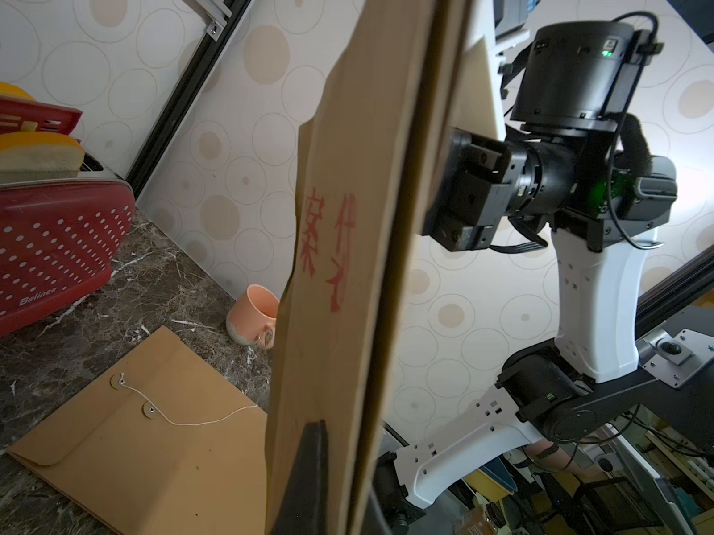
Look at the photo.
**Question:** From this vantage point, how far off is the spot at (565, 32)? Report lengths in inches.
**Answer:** That's 8.5 in.

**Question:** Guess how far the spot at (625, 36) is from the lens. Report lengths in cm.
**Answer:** I'd say 20.4 cm.

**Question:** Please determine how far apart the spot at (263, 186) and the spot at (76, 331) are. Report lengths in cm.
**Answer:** About 44.1 cm, straight-line.

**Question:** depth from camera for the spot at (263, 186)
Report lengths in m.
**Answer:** About 0.689 m.

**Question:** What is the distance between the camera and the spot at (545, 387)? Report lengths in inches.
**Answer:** 15.4 in, roughly.

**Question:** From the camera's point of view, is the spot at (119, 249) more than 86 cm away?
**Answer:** No.

